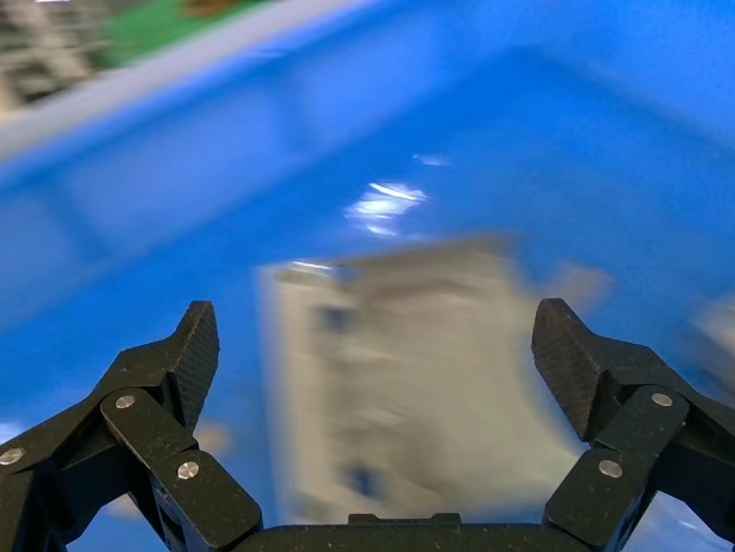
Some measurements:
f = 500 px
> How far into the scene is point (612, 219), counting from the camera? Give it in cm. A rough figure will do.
roughly 29 cm
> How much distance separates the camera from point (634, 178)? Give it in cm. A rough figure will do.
roughly 30 cm
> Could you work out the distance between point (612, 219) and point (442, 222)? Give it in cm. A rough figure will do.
roughly 9 cm
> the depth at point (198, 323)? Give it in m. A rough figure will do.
roughly 0.14 m
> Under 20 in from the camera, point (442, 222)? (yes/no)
yes
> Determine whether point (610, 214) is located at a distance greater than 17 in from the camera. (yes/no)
no
